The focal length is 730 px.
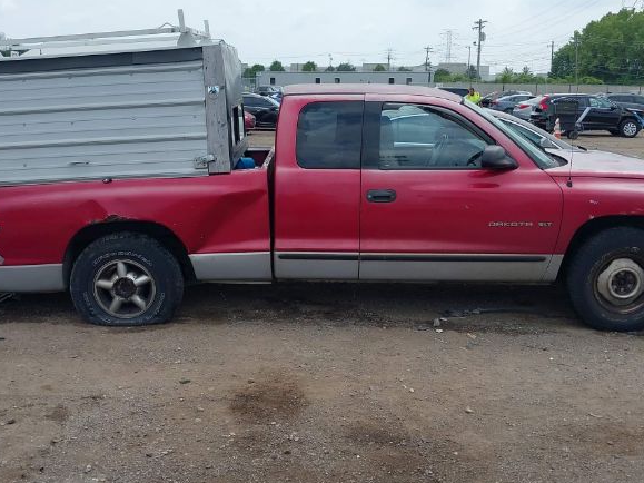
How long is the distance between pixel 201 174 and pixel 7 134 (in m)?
1.47

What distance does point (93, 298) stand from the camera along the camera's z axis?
544cm

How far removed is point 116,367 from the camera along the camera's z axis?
15.6 ft

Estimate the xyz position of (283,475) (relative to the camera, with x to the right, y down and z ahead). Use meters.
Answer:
(-0.19, 1.12, 3.51)

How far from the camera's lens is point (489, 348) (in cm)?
513

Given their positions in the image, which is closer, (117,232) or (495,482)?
(495,482)

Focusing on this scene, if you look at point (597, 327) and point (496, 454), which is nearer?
point (496, 454)

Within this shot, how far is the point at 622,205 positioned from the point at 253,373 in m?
2.86

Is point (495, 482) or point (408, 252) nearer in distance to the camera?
point (495, 482)

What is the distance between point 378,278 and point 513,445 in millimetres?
1877

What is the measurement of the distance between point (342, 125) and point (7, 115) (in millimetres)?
2465

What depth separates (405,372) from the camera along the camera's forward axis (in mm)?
4714

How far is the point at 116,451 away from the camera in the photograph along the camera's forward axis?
371 cm

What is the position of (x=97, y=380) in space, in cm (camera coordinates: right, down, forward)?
(-142, 88, 456)

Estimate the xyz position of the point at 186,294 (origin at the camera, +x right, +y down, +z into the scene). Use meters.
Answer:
(-1.19, 0.46, 6.30)

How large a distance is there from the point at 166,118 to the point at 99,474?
2.70m

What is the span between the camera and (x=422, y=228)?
5306mm

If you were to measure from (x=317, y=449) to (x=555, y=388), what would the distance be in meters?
1.64

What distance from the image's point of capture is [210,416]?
13.4 feet

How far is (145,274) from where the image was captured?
5443 mm

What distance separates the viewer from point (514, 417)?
4.13 metres
